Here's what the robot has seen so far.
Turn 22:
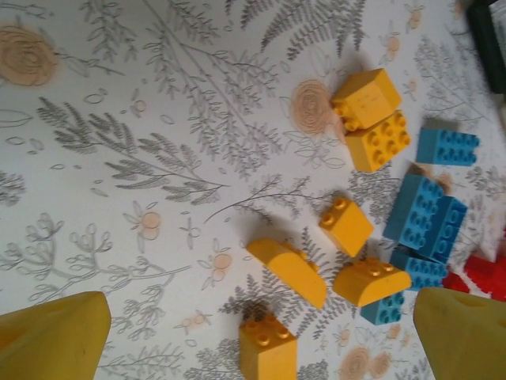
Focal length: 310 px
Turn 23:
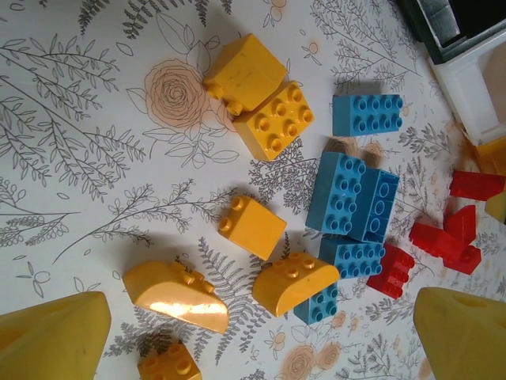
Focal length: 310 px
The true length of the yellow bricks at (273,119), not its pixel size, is 5.1 cm.
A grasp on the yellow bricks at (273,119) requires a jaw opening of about 3.3 cm.
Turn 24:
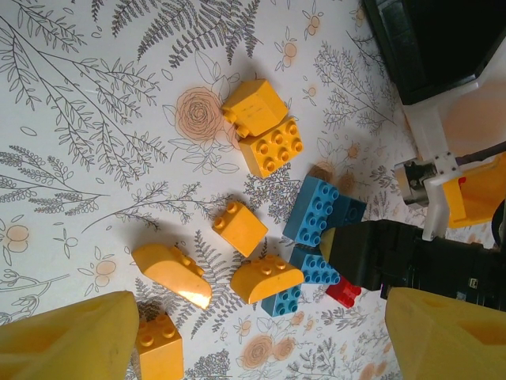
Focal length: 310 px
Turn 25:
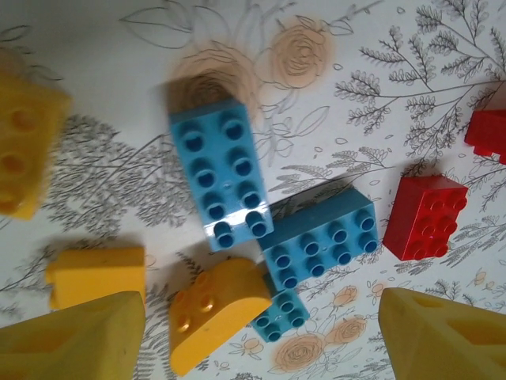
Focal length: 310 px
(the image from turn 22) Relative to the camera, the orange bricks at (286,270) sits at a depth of 20.3 cm.
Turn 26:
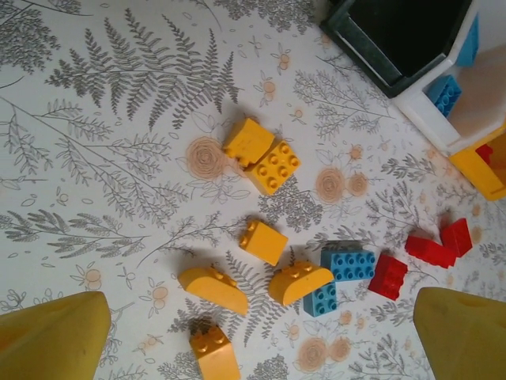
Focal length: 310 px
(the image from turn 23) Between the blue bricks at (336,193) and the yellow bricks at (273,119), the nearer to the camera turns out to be the yellow bricks.
